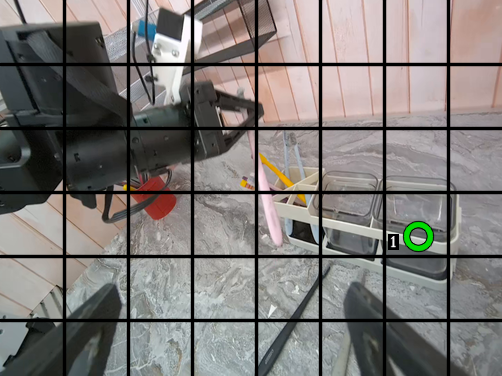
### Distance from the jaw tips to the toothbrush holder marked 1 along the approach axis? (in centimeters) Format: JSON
{"estimate_cm": 14.6}

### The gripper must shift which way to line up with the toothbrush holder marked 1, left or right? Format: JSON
{"estimate": "right"}

